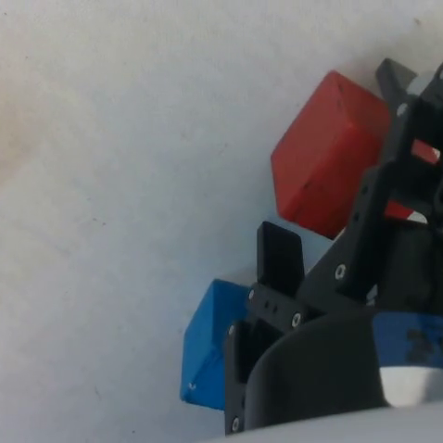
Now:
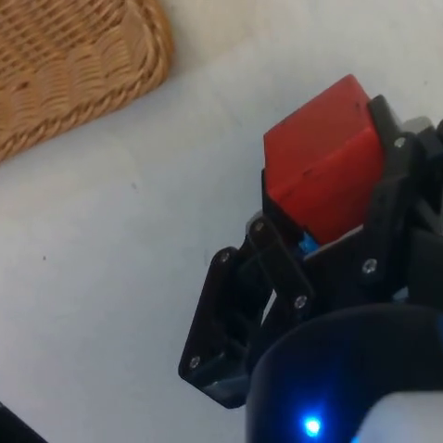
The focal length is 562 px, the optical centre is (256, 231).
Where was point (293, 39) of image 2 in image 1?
[85, 144]
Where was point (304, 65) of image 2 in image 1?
[114, 170]
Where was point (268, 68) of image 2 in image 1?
[69, 184]
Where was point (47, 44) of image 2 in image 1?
out of view
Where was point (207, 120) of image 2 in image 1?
[22, 259]
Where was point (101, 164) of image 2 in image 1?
out of view
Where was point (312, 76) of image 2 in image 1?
[132, 180]
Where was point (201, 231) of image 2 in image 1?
[78, 370]
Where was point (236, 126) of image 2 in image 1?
[63, 256]
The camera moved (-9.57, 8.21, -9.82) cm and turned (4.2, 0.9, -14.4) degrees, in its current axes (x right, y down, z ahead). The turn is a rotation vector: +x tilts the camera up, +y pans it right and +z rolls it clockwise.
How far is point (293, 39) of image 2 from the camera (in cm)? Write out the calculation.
Match in image 1: (85, 144)
Lens distortion: small
Without the rotation = (85, 144) rotated by (-4.2, -0.9, 14.4) degrees = (99, 145)
Disparity in x = 99 - 293 = -194 px
Pixels from centre = 99 - 256 = -157 px
Depth = (focal length · move right - pixels from centre · move ahead) / disparity = (562 · (-9.57) - (-157) · (-9.82)) / (-194) = (-5378.34 - 1541.74) / (-194) = -6920.08 / (-194) = 35.7 cm
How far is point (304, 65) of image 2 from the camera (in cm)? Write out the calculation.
Match in image 1: (114, 170)
Lens distortion: small
Without the rotation = (114, 170) rotated by (-4.2, -0.9, 14.4) degrees = (120, 177)
Disparity in x = 120 - 304 = -184 px
Pixels from centre = 120 - 256 = -136 px
Depth = (focal length · move right - pixels from centre · move ahead) / disparity = (562 · (-9.57) - (-136) · (-9.82)) / (-184) = (-5378.34 - 1335.52) / (-184) = -6713.86 / (-184) = 36.5 cm
